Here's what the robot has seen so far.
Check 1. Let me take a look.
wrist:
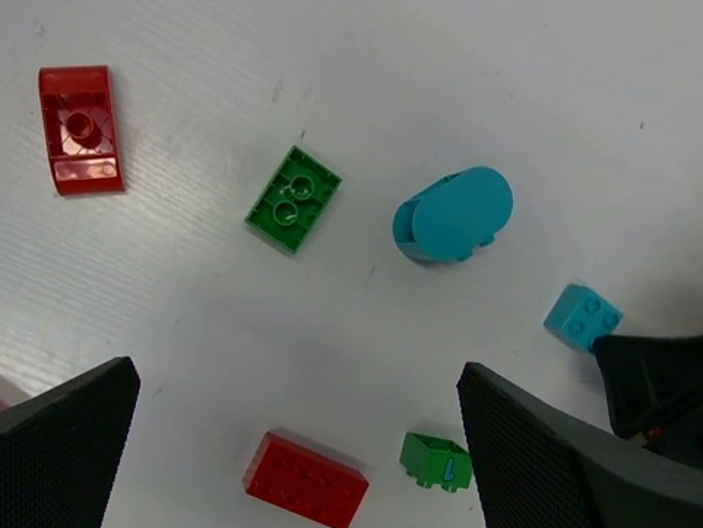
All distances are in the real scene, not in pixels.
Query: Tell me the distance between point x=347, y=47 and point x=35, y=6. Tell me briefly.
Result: The distance is about 0.160 m.
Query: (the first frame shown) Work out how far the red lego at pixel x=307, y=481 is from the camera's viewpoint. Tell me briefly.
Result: About 0.305 m from the camera.
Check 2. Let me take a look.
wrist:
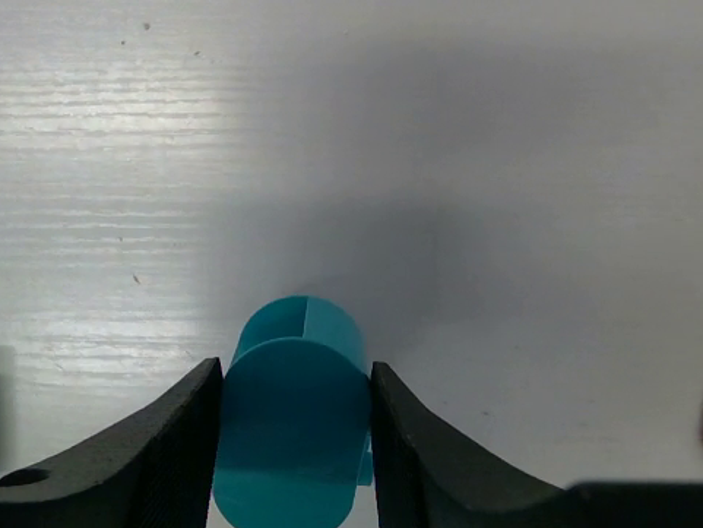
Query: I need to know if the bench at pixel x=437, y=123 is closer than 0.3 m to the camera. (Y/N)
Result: Y
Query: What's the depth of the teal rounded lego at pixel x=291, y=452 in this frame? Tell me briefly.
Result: It's roughly 0.137 m from the lens.
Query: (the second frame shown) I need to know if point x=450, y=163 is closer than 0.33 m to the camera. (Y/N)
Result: Y
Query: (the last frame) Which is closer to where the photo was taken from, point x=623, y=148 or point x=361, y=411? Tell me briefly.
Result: Point x=361, y=411.
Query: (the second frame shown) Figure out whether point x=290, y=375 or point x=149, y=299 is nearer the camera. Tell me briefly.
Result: Point x=290, y=375 is nearer.
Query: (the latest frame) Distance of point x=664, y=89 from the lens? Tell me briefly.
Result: The camera is 0.188 m from point x=664, y=89.
